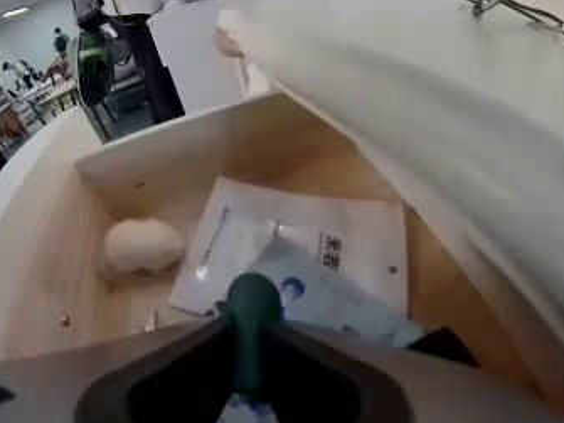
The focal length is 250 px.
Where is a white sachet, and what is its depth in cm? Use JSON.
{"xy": [300, 226], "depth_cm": 17.9}
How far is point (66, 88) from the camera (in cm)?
164.5
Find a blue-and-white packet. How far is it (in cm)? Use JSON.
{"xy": [345, 304], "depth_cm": 13.6}
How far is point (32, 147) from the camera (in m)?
0.168
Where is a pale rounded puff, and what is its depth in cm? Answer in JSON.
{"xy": [142, 243], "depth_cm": 16.9}
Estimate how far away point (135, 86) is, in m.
1.820
